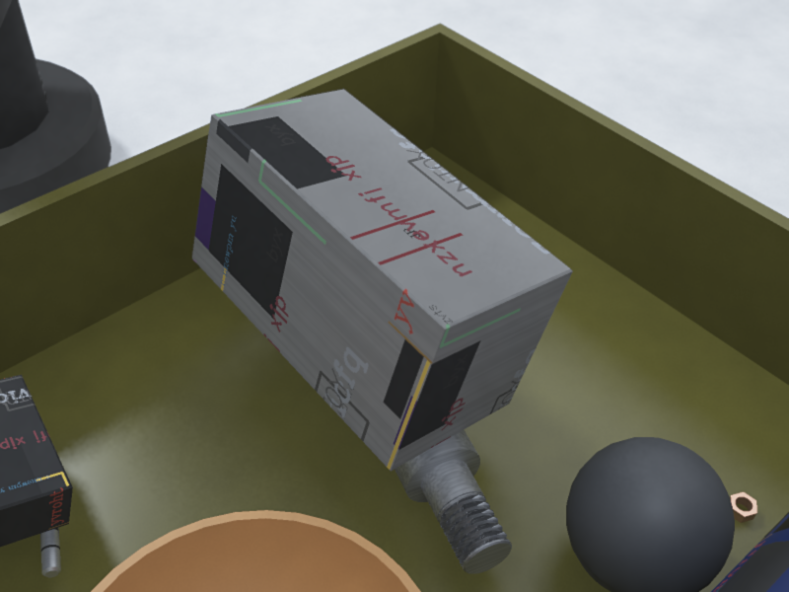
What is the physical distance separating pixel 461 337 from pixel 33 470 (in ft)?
0.514

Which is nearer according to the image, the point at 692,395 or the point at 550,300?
the point at 550,300

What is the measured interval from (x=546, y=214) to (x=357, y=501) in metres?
0.193

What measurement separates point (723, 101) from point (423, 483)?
0.354 metres

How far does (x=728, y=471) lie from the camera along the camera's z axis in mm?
363

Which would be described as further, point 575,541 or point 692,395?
point 692,395

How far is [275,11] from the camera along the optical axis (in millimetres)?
625

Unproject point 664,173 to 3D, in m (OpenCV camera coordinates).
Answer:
(0.118, -0.054, 0.393)

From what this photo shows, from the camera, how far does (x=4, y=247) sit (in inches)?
13.95

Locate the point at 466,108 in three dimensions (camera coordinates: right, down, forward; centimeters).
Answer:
(3.8, -9.9, 47.3)

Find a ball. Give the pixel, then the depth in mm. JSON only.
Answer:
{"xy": [650, 518], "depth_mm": 288}

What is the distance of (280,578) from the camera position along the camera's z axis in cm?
30.5

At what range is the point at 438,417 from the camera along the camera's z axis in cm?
31.3

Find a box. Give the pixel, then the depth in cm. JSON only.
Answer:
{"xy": [371, 268], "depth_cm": 28.9}

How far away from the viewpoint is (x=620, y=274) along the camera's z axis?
0.442 metres

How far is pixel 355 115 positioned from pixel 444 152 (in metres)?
0.157

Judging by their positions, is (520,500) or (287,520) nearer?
(287,520)

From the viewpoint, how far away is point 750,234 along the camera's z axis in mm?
373

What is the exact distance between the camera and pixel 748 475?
36.2 centimetres
